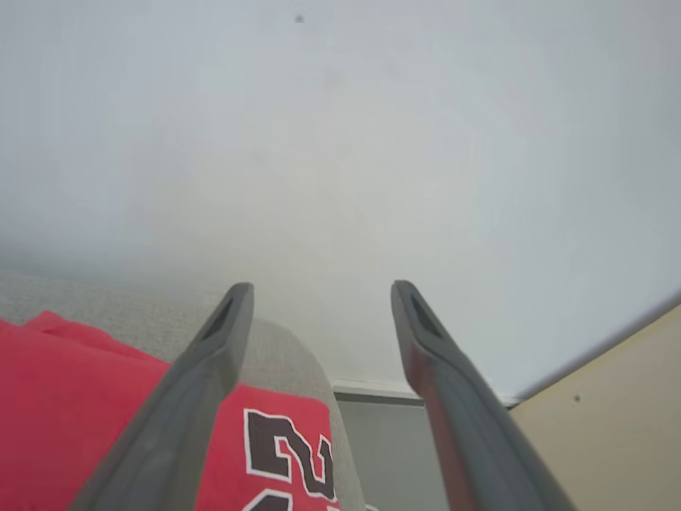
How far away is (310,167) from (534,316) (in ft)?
1.494

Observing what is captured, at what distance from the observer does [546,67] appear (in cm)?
31.5

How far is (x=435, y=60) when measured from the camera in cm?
29.0

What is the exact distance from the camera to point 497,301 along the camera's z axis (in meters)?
0.506

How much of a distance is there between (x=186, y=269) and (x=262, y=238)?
0.087 meters

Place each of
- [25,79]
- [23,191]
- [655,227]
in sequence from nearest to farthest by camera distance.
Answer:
[25,79]
[23,191]
[655,227]

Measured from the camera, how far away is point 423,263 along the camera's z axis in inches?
16.74

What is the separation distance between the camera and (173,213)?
320 millimetres

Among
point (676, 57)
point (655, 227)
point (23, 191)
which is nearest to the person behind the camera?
point (23, 191)

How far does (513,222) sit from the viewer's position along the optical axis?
41.7cm

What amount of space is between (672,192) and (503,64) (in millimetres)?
366

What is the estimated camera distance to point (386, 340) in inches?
20.05

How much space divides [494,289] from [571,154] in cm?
19.3

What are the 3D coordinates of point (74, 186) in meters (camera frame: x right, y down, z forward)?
(-0.223, -0.058, 0.287)

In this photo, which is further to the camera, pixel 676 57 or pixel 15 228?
pixel 676 57

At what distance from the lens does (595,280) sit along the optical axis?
1.749 ft

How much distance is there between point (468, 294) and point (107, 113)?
1.461 ft

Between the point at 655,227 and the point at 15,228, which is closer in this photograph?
the point at 15,228

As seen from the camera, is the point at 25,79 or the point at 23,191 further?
the point at 23,191

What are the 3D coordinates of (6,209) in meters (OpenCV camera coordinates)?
(-0.284, -0.040, 0.284)

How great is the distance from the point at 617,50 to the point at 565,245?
0.750 feet

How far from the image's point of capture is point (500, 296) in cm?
50.1

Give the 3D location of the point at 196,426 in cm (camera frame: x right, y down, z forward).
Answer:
(-2.8, 3.4, 6.5)
